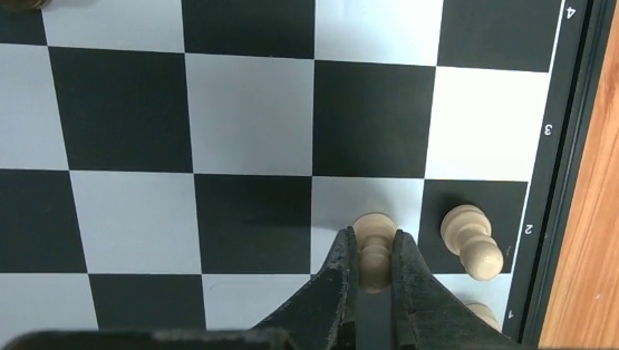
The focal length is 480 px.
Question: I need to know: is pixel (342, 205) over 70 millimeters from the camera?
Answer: yes

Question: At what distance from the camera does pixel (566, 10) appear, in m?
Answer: 0.131 meters

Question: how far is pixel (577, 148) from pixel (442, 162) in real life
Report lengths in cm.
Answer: 4.4 centimeters

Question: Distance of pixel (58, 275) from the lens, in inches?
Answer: 6.6 inches

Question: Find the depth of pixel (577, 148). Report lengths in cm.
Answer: 14.4 centimeters

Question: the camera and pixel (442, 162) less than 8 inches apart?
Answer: yes

